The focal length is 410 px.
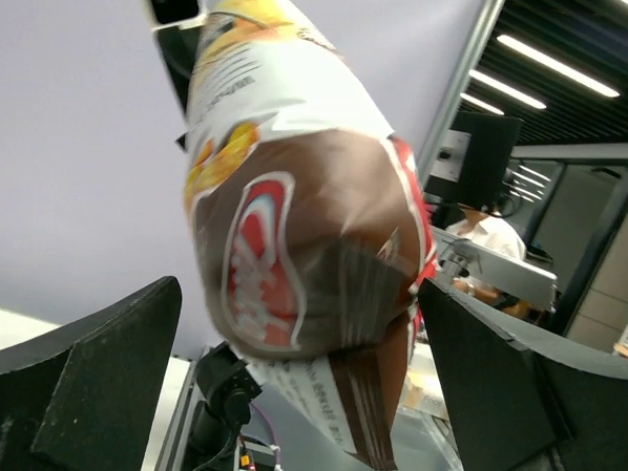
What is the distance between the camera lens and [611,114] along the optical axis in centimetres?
399.5

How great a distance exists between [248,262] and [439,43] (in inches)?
33.36

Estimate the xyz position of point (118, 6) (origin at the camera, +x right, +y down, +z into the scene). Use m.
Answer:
(-0.354, -0.414, 0.729)

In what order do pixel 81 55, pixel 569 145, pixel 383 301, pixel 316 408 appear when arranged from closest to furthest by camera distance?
pixel 383 301
pixel 316 408
pixel 81 55
pixel 569 145

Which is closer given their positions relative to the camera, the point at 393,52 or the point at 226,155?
the point at 226,155

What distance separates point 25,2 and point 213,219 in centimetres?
84.5

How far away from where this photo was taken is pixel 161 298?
0.130 m

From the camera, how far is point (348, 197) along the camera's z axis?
117 mm

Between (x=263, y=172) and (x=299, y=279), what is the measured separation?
3.6 centimetres

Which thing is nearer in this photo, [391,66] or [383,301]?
[383,301]

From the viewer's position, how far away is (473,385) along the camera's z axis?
10.9 cm

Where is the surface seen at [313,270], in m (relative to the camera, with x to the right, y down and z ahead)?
(0.000, 0.010, 0.119)

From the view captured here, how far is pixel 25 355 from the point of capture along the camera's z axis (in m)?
0.079

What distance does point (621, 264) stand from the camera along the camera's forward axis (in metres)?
4.141

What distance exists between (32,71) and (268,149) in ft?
2.701

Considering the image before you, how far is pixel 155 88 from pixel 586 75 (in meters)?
3.946

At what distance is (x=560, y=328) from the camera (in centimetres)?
438.2

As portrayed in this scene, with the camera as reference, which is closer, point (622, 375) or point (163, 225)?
point (622, 375)

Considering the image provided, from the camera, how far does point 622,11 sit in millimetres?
2649

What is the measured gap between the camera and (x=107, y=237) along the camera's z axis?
2.637ft

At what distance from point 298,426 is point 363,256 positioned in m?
0.693

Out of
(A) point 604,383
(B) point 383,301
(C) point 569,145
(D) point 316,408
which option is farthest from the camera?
(C) point 569,145

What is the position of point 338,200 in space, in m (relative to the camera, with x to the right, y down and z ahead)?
(0.007, -0.010, 0.117)
